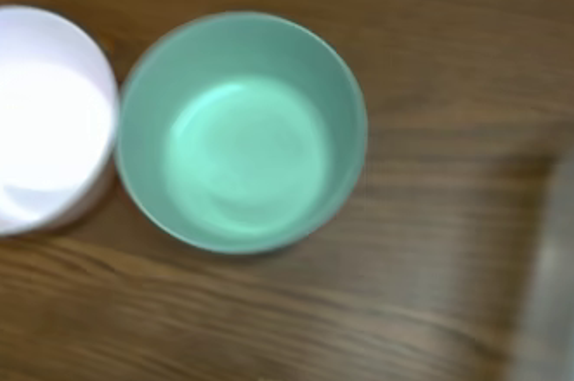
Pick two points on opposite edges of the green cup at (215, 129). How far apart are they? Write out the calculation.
Actual size ≈ 12.0 cm
Edge pixels: (122, 119), (365, 147)
Size in pixels = √((365 - 122)² + (147 - 119)²) = 245 px
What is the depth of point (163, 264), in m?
0.309
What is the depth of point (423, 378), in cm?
28.9
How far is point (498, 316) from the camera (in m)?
0.290
